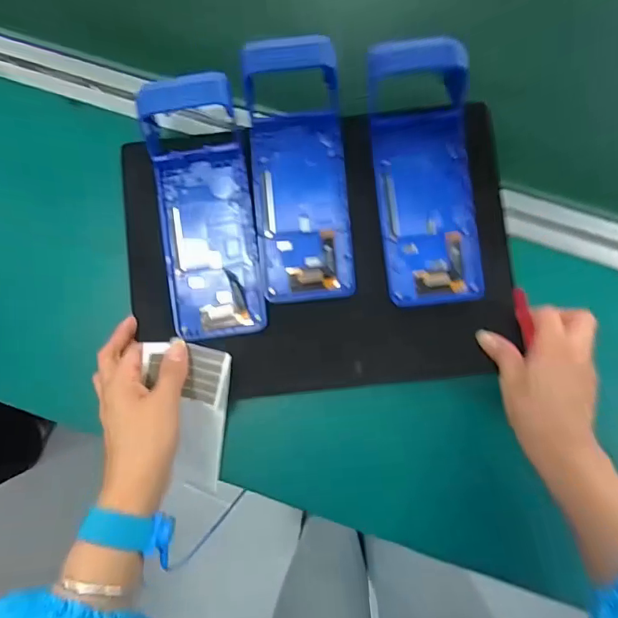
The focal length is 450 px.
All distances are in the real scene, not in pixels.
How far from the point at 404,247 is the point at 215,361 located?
19.3cm

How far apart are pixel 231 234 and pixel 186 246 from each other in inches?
1.69

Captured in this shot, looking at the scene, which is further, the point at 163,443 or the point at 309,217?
the point at 309,217

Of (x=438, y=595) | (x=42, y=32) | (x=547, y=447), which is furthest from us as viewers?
(x=42, y=32)

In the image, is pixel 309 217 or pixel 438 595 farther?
pixel 438 595

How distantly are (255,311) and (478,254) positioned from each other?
0.203m

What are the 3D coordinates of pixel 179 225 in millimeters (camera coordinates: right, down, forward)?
(-119, -77, 413)

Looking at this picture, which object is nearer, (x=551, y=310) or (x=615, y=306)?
(x=551, y=310)

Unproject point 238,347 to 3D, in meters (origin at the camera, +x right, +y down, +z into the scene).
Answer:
(-0.063, 0.034, 0.403)

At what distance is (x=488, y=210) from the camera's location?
0.403 metres

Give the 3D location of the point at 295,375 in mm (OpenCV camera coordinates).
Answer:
(-12, 60, 411)

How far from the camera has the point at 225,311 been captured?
0.403 m

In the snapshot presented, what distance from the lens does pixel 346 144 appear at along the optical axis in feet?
1.337

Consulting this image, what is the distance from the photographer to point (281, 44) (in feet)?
1.261

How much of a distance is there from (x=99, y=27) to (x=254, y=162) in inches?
23.51

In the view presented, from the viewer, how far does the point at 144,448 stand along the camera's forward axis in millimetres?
319

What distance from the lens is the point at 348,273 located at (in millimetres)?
400

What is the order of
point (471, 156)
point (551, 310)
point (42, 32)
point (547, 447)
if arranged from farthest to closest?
point (42, 32) > point (471, 156) > point (551, 310) > point (547, 447)

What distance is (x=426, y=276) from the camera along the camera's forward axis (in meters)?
0.399

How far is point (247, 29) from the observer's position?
903mm

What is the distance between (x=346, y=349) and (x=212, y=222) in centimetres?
17.0

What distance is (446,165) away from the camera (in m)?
0.401

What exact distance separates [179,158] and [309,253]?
0.476 ft
